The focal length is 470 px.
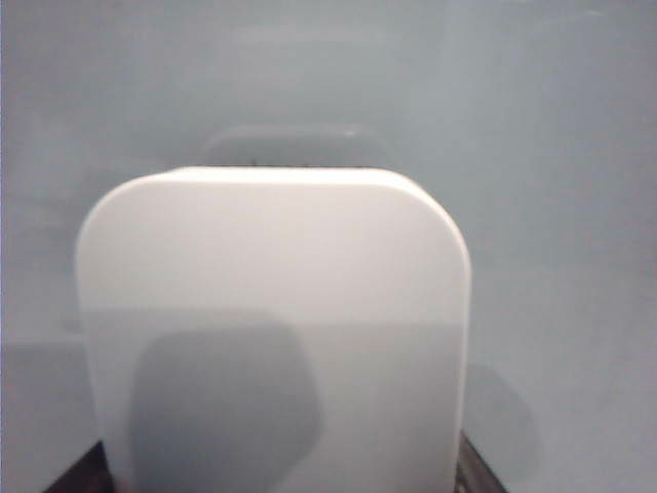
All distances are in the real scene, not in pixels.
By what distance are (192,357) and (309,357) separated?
0.064ft

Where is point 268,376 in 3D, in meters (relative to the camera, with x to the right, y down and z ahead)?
(-0.011, 0.022, 0.080)

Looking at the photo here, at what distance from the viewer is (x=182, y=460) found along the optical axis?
0.084 meters

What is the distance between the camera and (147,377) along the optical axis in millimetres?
80

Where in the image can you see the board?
[554, 154]

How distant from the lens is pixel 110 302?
75 millimetres

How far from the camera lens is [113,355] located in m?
0.078

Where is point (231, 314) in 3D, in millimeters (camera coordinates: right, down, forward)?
(-17, 11, 77)

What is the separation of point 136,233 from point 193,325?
0.057 ft

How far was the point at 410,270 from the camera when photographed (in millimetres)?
76

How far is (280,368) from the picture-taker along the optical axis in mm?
80

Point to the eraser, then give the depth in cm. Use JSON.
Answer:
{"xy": [272, 329], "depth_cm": 7.8}

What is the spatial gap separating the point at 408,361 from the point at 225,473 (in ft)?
0.129

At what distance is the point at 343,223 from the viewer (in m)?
0.074

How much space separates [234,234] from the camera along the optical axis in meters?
0.074
